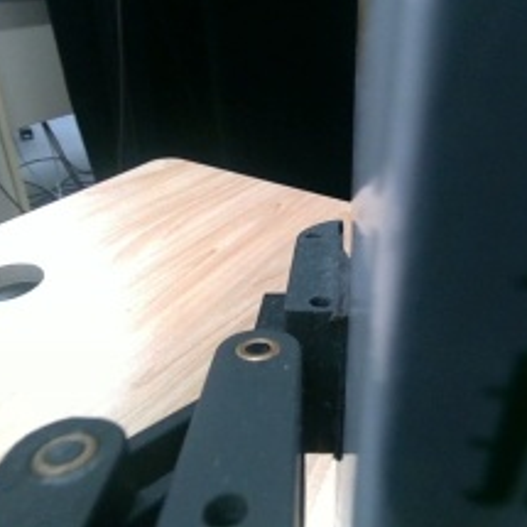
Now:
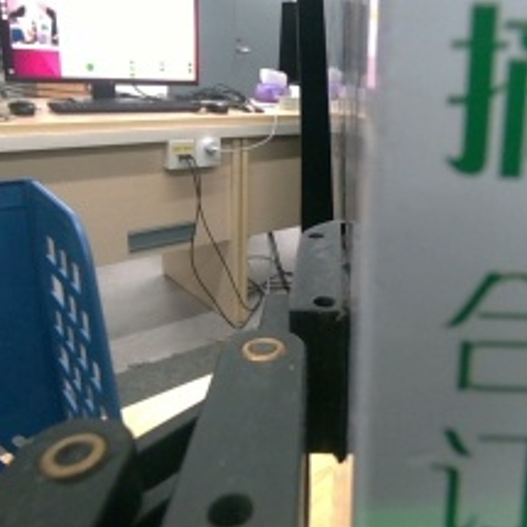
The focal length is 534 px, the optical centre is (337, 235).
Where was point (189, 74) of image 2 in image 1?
out of view
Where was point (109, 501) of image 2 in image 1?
on the gripper
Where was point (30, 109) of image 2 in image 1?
out of view
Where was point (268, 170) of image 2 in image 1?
[16, 41]
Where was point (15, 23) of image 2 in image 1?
out of view
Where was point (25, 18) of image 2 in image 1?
out of view
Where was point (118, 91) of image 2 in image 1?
out of view
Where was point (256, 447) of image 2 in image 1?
on the gripper
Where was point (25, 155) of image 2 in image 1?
out of view
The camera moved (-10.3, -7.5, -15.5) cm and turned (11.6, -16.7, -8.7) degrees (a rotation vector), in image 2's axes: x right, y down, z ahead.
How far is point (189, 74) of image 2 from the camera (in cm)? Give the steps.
Same point in image 1: out of view, so can't triangulate
Depth ≈ 190.2 cm
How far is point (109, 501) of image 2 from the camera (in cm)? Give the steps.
Same point in image 1: it moves with the camera, so can't triangulate
Depth ≈ 5.3 cm
